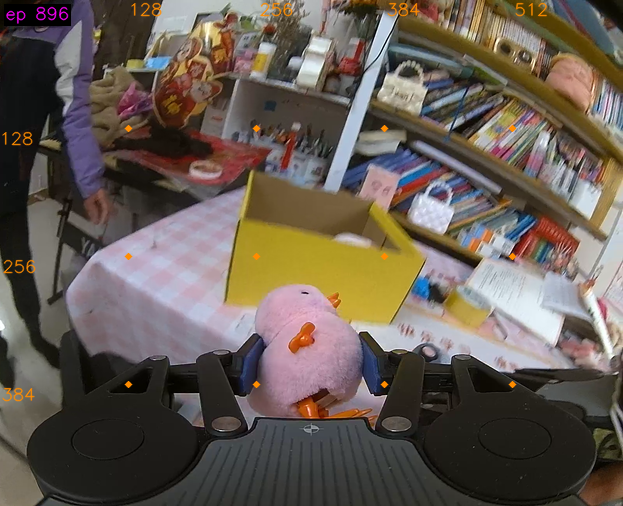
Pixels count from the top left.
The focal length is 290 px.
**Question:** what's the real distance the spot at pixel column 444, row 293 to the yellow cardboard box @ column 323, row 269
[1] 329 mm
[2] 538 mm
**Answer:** 1

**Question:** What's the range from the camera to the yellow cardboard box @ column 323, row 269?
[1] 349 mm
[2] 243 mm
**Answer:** 1

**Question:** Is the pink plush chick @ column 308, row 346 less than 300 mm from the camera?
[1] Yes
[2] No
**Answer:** 1

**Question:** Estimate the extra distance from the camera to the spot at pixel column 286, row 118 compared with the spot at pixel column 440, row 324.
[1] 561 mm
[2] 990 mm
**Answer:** 1

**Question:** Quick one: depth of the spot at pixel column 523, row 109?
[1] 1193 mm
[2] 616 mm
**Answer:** 2

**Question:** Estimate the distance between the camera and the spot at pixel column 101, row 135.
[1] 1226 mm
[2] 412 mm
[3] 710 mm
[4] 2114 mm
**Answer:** 3

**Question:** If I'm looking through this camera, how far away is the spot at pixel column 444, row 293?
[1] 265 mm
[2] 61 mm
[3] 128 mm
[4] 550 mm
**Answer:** 4

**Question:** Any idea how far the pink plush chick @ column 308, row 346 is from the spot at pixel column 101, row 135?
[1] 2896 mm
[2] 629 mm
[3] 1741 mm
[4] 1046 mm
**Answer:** 4

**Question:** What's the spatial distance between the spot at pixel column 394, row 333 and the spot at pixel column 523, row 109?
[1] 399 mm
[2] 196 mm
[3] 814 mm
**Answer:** 3

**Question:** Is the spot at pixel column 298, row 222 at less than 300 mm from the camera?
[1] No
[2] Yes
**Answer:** 1

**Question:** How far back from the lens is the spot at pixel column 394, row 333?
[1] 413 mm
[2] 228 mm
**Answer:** 1

